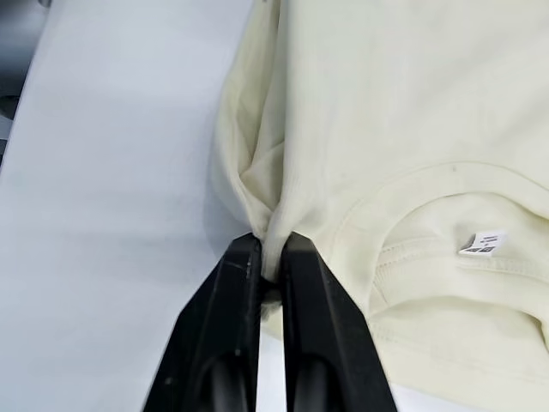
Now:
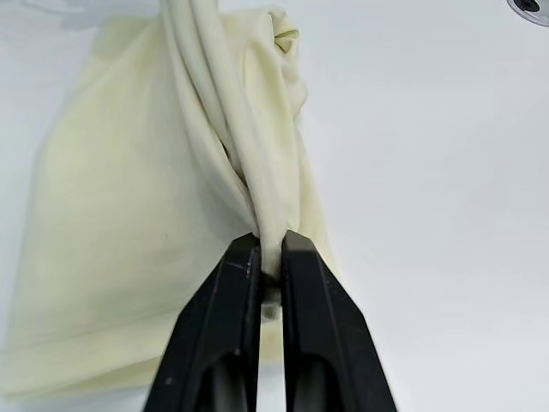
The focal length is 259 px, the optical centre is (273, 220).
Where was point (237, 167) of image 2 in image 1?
moved
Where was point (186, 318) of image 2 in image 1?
on the gripper
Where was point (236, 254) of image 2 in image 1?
on the gripper
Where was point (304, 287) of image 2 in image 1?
on the gripper
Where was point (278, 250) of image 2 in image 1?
moved
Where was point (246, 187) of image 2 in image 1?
moved
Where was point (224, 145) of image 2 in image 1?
moved
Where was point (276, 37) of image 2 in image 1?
out of view
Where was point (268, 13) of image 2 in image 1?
out of view
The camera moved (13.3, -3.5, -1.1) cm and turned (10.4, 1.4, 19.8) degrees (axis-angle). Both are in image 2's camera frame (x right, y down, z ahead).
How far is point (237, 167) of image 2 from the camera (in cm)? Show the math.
Match in image 1: it moved, so can't triangulate
Estimated depth ~ 9.3 cm
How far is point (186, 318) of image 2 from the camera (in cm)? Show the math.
Match in image 1: it moves with the camera, so can't triangulate
Estimated depth ~ 6.2 cm
